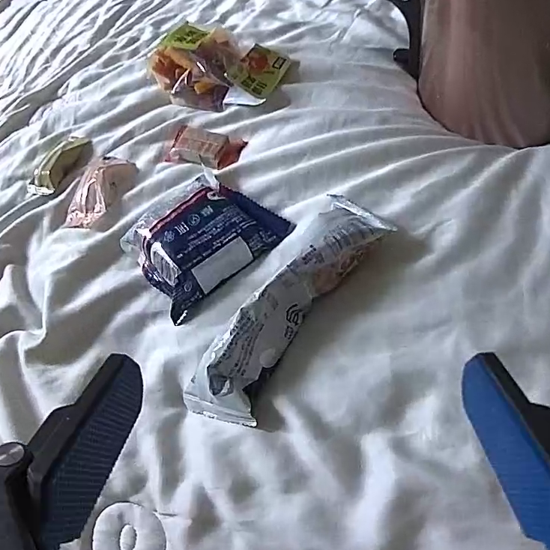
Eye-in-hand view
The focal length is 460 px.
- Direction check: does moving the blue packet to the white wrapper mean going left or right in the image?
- Right
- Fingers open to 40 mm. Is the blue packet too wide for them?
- Yes
